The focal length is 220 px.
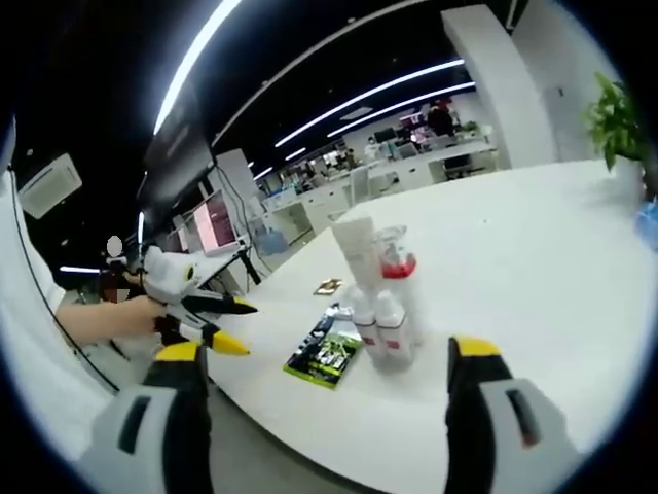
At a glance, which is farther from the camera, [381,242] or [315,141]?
[315,141]

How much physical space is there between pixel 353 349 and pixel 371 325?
0.099 meters

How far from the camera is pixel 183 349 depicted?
8.4 centimetres

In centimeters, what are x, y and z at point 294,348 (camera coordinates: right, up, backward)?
(-6.0, -18.8, -36.1)

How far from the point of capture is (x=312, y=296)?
0.516 meters

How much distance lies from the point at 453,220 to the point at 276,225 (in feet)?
11.599

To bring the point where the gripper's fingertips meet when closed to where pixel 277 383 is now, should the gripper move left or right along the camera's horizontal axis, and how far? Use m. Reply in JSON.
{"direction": "left", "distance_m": 0.092}

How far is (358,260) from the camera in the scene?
0.269 metres

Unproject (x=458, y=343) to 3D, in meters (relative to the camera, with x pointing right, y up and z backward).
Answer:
(0.067, -0.050, -0.087)

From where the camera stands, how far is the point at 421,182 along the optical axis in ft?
7.086

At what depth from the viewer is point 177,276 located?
0.247 metres

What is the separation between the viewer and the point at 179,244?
4.619 feet

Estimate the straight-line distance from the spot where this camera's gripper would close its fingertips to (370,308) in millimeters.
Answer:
106

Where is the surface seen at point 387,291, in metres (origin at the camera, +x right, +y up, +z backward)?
(0.063, -0.048, -0.217)

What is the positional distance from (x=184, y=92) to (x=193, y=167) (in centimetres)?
29.6

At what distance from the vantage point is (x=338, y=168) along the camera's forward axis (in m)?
5.216

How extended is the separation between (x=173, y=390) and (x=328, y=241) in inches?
32.08

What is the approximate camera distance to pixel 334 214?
7.121 feet

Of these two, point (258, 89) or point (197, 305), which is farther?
point (258, 89)

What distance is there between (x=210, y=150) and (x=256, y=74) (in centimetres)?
273.1

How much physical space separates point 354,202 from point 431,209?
133.9 cm

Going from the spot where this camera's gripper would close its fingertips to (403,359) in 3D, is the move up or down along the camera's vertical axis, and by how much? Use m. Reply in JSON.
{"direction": "down", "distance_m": 0.087}

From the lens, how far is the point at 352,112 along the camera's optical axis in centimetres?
477.5

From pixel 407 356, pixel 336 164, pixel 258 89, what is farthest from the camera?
pixel 336 164

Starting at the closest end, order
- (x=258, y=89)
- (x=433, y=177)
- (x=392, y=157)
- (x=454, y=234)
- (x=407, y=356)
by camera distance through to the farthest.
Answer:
(x=407, y=356) < (x=454, y=234) < (x=433, y=177) < (x=258, y=89) < (x=392, y=157)

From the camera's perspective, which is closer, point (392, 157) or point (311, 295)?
point (311, 295)

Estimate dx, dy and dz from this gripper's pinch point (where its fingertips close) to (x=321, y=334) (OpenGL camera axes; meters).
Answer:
(-0.022, -0.104, -0.235)
